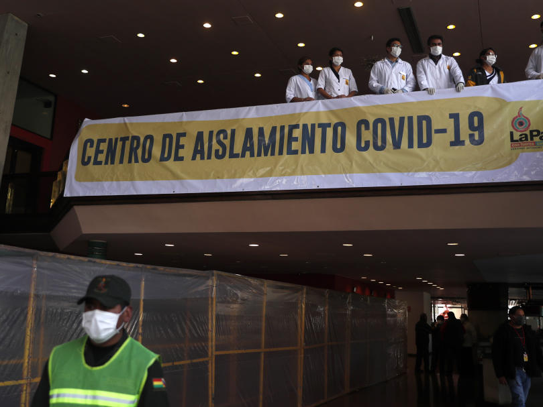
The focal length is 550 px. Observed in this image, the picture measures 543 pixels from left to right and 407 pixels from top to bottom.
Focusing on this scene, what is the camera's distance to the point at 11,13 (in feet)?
36.5

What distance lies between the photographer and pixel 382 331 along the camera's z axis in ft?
51.9

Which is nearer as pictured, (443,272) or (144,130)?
(144,130)

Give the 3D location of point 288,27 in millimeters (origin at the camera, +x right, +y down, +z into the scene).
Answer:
(353, -3690, 11612)

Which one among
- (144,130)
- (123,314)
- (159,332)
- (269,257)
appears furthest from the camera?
(269,257)

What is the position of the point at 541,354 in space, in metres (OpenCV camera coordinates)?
(3.78, 2.11, 7.66)

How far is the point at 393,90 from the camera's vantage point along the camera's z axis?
786 cm

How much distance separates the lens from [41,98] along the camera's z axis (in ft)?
49.1

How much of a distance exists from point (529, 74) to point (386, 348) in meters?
10.3

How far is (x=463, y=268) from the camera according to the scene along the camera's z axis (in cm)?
1343

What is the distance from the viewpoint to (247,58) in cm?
1317

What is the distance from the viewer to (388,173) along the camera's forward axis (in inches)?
281

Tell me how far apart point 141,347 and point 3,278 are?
239cm

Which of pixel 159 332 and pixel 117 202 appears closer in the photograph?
pixel 159 332

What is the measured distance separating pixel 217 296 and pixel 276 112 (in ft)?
8.77

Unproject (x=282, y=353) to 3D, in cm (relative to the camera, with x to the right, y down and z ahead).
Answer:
(18, 246, 912)

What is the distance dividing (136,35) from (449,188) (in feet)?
26.7

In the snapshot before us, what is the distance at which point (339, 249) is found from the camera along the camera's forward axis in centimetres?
972

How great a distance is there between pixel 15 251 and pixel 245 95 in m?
11.5

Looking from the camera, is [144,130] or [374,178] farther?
[144,130]

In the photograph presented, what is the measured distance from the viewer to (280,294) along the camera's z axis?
30.3ft

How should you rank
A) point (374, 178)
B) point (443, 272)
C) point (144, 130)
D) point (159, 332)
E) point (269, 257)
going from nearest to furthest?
1. point (159, 332)
2. point (374, 178)
3. point (144, 130)
4. point (269, 257)
5. point (443, 272)

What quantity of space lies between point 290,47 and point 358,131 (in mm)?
5766
